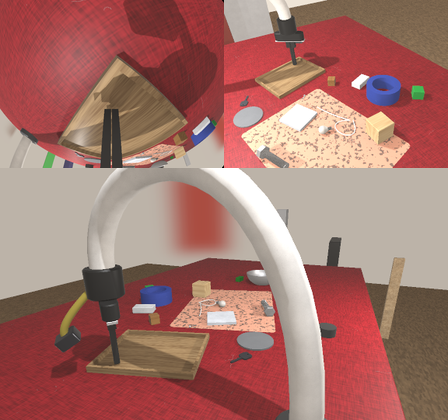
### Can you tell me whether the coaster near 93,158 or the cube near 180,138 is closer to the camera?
The cube

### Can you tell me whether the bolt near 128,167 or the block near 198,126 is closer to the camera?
The block

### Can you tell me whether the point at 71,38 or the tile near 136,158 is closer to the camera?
The point at 71,38

